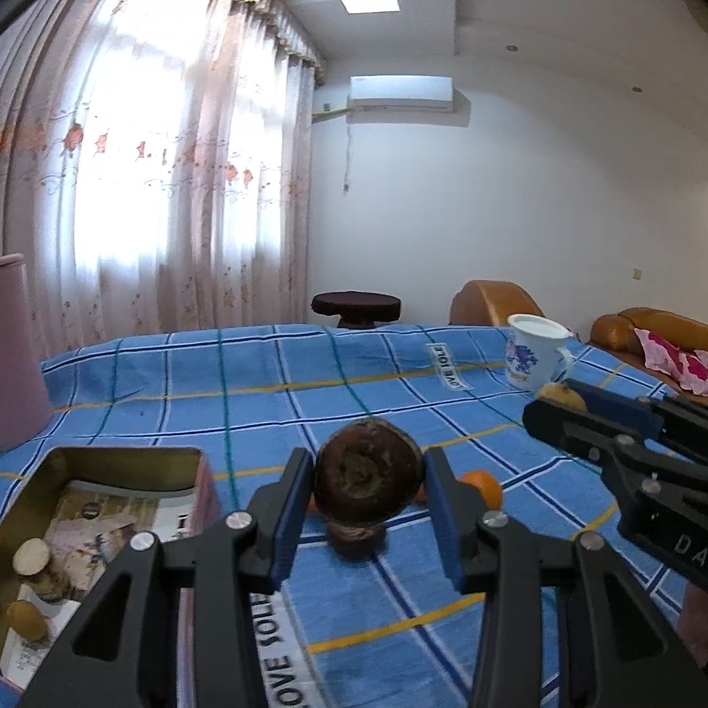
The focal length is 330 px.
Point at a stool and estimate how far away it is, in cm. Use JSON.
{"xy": [360, 311], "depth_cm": 207.8}
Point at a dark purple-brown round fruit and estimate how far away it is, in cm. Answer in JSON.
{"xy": [369, 465], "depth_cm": 10.9}
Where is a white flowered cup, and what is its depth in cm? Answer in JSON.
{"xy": [535, 345], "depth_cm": 42.3}
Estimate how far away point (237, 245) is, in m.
1.62
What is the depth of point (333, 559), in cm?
18.5
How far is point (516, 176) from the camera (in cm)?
204.1
